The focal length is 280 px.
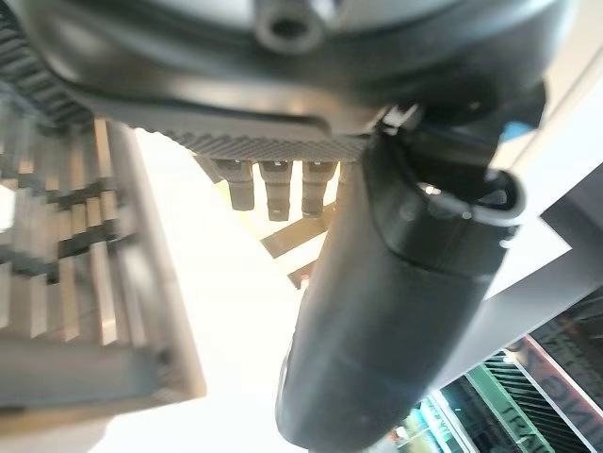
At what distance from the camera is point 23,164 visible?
0.275 metres

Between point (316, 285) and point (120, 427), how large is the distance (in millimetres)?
121

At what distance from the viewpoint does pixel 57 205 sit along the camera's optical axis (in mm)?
286

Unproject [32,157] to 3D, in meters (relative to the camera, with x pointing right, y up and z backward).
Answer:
(-0.290, 0.085, -0.293)

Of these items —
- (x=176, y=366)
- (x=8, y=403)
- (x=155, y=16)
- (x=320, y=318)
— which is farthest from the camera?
(x=176, y=366)

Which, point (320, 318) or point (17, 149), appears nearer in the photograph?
point (320, 318)

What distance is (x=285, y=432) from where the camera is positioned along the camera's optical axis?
99 mm

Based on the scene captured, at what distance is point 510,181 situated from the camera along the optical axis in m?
0.057

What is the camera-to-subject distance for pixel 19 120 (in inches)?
11.89

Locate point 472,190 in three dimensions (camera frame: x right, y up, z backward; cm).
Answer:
(3.2, 1.0, -5.7)

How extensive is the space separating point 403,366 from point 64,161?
0.418 m

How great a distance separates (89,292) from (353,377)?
0.267 m

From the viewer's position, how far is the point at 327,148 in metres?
0.067

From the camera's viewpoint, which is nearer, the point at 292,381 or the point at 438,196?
the point at 438,196

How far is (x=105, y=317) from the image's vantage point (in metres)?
0.236

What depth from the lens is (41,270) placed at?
0.236m

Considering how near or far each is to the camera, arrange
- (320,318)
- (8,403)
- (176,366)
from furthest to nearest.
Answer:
(176,366) → (8,403) → (320,318)

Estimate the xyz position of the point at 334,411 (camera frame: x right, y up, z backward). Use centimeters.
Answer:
(0.6, -4.9, -8.2)

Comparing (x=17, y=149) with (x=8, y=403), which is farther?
(x=17, y=149)

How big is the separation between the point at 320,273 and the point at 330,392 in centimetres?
3.5

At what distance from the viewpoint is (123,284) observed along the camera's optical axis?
24.9 cm

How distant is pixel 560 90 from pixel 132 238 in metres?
0.704

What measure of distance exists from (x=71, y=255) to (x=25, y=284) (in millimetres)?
45
